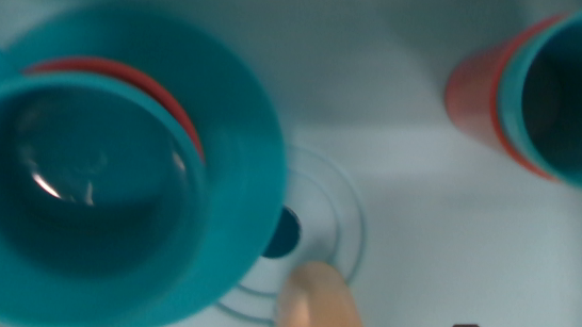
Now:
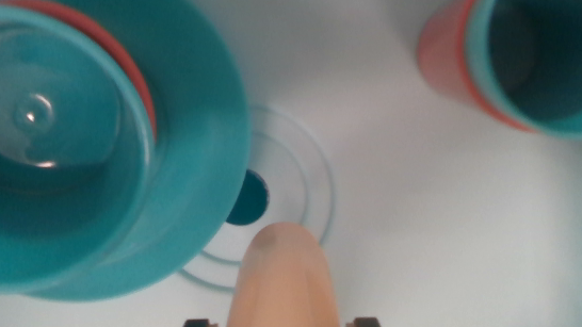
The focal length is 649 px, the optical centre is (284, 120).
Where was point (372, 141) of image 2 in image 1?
[401, 179]
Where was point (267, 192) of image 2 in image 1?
[299, 226]
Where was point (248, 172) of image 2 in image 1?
[283, 208]
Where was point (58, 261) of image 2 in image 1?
[115, 301]
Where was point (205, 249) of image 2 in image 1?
[240, 283]
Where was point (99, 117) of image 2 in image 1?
[148, 161]
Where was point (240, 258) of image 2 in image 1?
[275, 290]
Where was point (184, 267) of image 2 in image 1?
[221, 300]
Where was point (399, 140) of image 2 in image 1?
[427, 178]
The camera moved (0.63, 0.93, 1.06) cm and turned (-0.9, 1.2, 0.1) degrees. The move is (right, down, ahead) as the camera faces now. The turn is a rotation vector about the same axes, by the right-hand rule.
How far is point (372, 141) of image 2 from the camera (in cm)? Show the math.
Same point in image 1: (401, 179)
Lens distortion: small
Corrected for the turn = (401, 179) rotated by (0.9, -1.2, -0.1) degrees = (387, 168)
Parallax in y = 168 - 141 = 27 px
Pixels from centre = 168 - 120 = 48 px
Depth = (focal length × move down - pixels from centre × move ahead) / parallax = (649 × 0.93 - 48 × 1.06) / 27 = (603.57 - 50.88) / 27 = 552.69 / 27 = 20.5 cm
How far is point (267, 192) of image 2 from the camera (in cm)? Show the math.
Same point in image 1: (299, 226)
Lens distortion: small
Corrected for the turn = (299, 226) rotated by (0.9, -1.2, -0.1) degrees = (286, 216)
Parallax in y = 216 - 192 = 24 px
Pixels from centre = 216 - 120 = 96 px
Depth = (focal length × move down - pixels from centre × move ahead) / parallax = (649 × 0.93 - 96 × 1.06) / 24 = (603.57 - 101.76) / 24 = 501.81 / 24 = 20.9 cm
